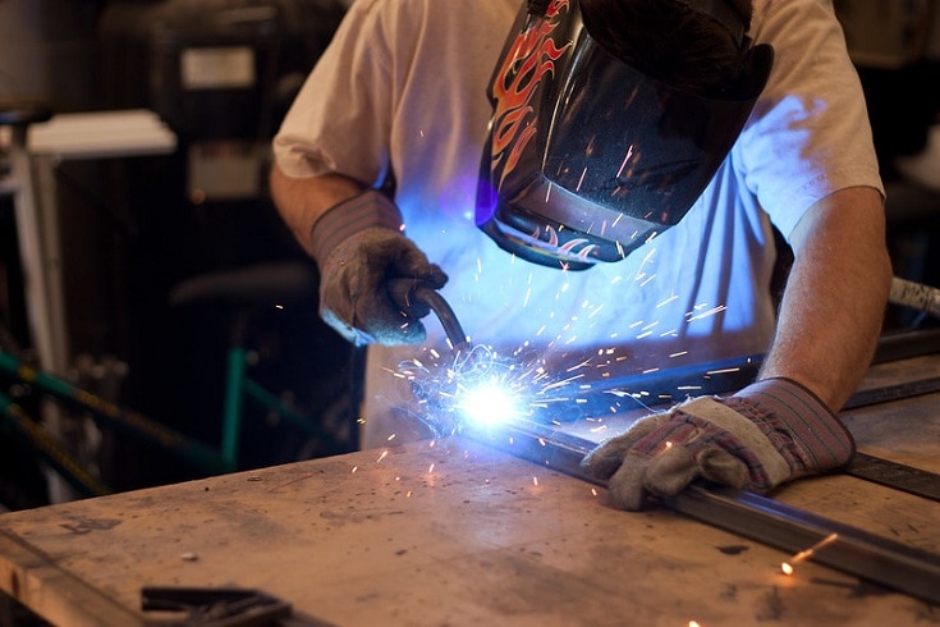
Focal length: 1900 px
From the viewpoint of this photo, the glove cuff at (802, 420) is 1.7 m away.
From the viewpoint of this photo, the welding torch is 1.8 m away.
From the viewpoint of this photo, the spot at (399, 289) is 1.9 m away.
